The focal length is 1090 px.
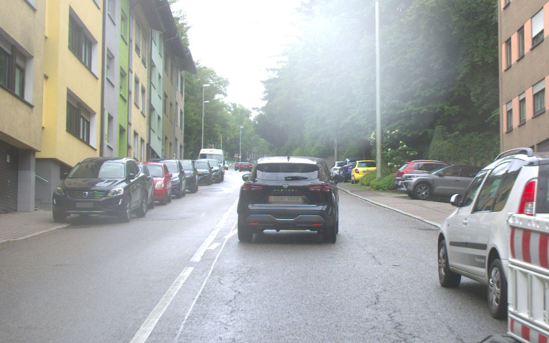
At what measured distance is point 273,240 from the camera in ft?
67.1

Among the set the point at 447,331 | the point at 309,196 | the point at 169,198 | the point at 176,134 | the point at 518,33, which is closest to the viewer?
the point at 447,331

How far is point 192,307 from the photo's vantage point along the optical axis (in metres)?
11.2

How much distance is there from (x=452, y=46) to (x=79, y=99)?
79.5 ft

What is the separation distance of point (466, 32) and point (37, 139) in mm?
28402

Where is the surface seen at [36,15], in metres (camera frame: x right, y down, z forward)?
(-6.61, -4.32, 30.21)

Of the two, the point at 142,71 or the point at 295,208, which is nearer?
the point at 295,208

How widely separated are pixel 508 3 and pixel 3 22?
89.2 ft

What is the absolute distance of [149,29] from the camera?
56931mm

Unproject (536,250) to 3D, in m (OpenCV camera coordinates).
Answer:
(1.97, 0.59, 8.14)

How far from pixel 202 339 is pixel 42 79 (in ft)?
75.2

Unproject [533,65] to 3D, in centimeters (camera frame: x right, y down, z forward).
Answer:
(1040, -423, 4347)

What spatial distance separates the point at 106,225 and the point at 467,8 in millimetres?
34072

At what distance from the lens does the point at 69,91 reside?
34.8 metres

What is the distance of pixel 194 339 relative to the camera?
30.6ft

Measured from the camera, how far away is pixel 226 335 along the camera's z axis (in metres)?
9.51

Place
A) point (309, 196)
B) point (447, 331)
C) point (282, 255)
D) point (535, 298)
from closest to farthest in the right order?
point (535, 298) < point (447, 331) < point (282, 255) < point (309, 196)

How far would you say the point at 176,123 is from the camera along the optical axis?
72.6m

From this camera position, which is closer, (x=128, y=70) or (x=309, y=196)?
(x=309, y=196)

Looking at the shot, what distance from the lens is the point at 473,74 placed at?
54.4 metres

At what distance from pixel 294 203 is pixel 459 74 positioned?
40.0 m

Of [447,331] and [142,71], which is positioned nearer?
[447,331]

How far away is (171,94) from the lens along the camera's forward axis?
68519mm
